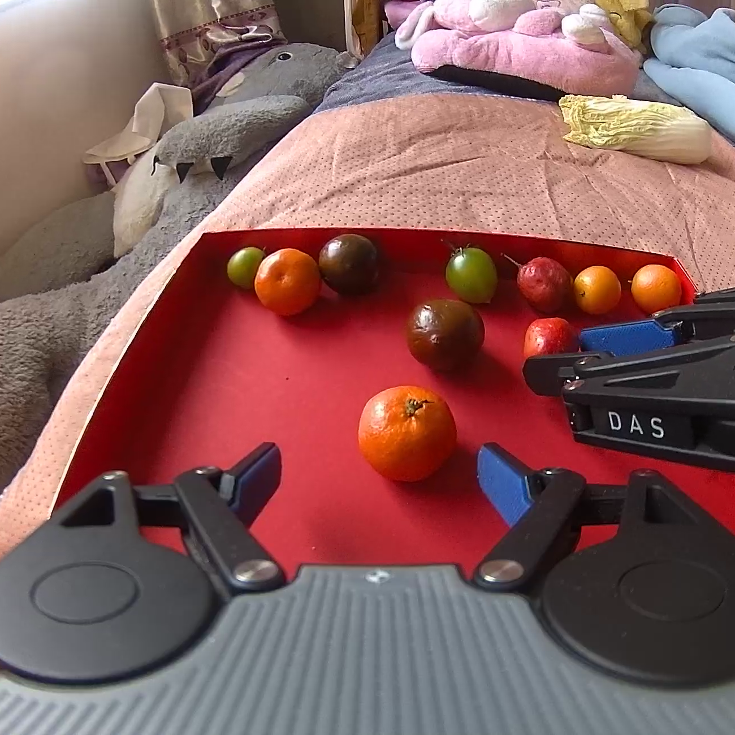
When the large orange mandarin at <407, 433> and the grey plush toy at <91, 294> are compared by distance to the camera, the closer is the large orange mandarin.
